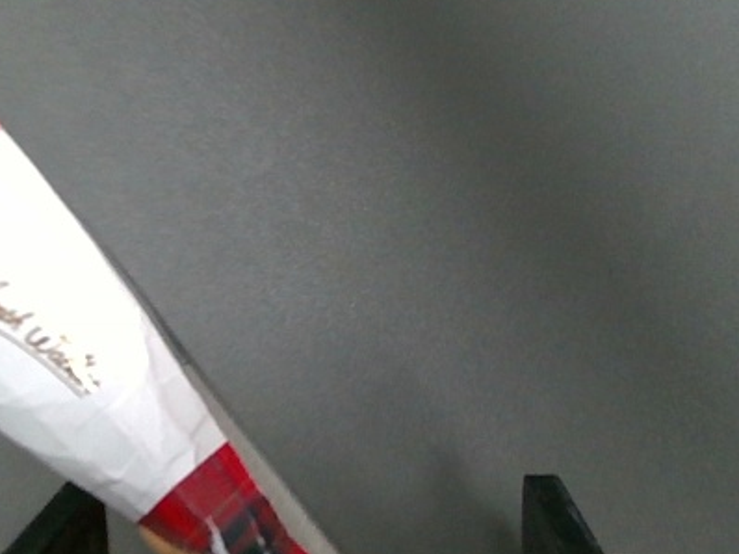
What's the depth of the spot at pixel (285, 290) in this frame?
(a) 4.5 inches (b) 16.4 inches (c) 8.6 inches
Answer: (c)
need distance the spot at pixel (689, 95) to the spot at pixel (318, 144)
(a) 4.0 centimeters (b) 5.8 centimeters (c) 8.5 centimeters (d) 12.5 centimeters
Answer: (d)
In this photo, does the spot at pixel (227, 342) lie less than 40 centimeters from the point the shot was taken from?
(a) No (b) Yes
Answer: (b)
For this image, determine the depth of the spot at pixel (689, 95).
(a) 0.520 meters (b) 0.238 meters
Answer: (b)
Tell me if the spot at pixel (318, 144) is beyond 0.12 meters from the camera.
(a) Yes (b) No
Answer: (a)
